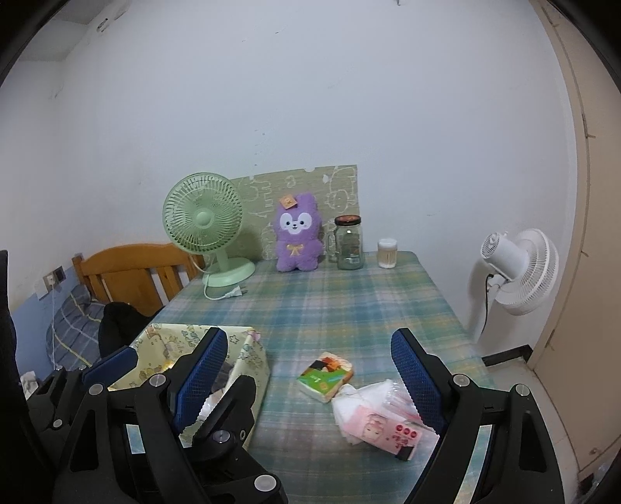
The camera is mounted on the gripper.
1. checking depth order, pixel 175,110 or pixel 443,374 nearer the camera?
Should be pixel 443,374.
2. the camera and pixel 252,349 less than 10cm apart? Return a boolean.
false
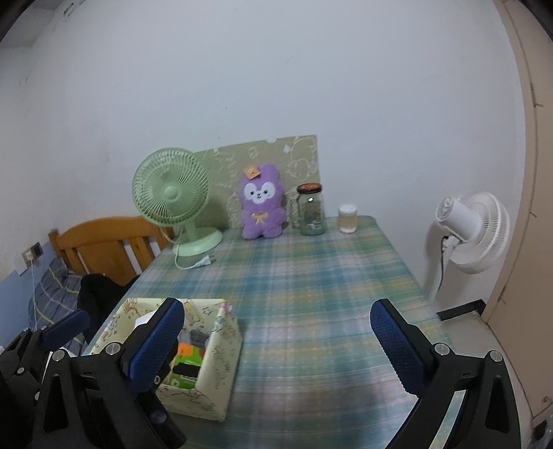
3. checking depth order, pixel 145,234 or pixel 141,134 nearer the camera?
Should be pixel 141,134.
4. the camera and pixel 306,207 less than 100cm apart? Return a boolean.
true
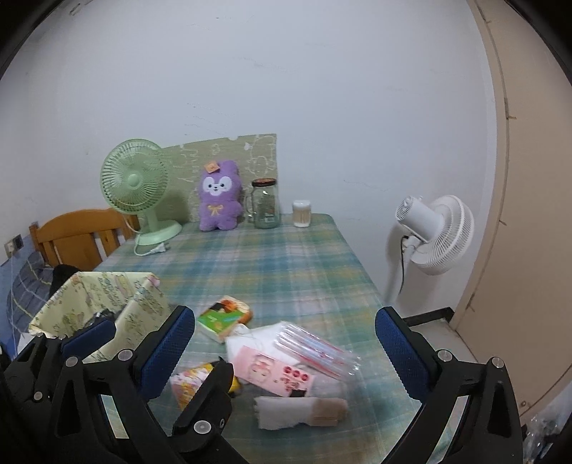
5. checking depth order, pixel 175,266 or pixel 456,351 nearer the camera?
Should be pixel 175,266.
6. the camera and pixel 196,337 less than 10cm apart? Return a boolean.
false
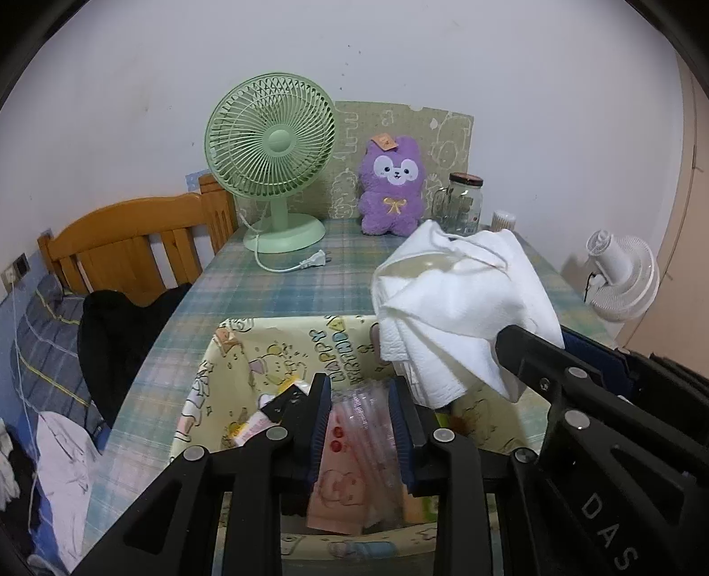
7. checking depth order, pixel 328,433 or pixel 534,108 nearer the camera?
Should be pixel 328,433.
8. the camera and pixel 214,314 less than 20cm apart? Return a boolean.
false
